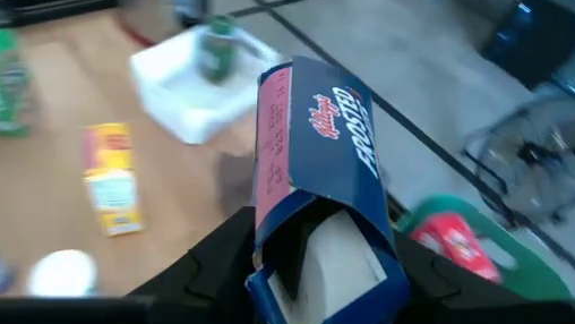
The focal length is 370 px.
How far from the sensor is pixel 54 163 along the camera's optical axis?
0.467 metres

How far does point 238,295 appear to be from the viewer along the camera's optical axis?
7.6cm

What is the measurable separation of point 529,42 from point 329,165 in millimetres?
2927

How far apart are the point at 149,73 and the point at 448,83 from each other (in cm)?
220.6

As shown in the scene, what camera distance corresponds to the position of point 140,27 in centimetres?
65.3

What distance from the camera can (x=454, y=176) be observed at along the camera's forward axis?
184.6 cm

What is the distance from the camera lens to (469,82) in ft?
7.874

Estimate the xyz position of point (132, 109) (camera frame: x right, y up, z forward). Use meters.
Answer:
(-0.238, 0.081, 0.555)

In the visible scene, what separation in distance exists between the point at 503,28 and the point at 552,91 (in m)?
0.529

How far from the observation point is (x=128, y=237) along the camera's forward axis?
0.433 m

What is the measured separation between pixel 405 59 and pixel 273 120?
251.4cm

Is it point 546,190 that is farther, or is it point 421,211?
point 546,190

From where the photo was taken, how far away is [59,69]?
56.7 cm

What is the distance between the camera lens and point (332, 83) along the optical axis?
0.099m

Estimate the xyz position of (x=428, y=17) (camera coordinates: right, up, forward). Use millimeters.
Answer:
(1055, 1086, 2817)

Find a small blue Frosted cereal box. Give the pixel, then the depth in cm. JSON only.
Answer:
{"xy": [322, 202], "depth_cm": 7.5}

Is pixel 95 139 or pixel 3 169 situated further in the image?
pixel 3 169

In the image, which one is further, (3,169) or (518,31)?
(518,31)
